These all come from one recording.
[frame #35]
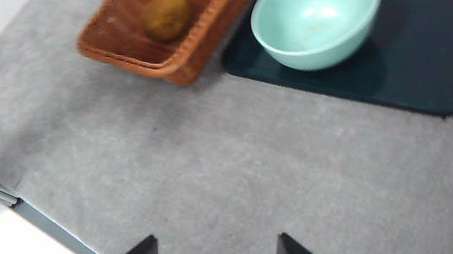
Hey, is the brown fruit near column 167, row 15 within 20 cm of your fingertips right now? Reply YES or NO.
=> NO.
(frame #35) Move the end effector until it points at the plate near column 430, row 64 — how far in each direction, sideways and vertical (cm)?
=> 19.7 cm right, 2.2 cm up.
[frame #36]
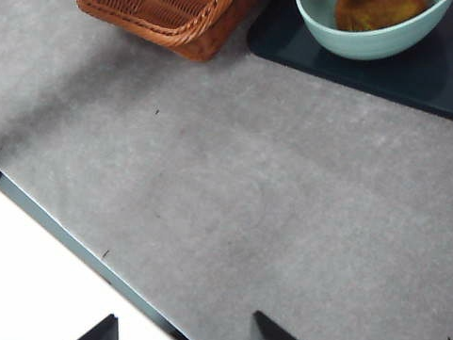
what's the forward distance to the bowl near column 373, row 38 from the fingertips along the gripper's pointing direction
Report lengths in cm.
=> 23.3 cm.
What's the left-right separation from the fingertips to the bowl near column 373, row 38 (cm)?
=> 13.8 cm right.
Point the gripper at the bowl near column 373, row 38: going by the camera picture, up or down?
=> Up.
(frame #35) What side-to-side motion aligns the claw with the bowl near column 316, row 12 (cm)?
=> 11.2 cm right.
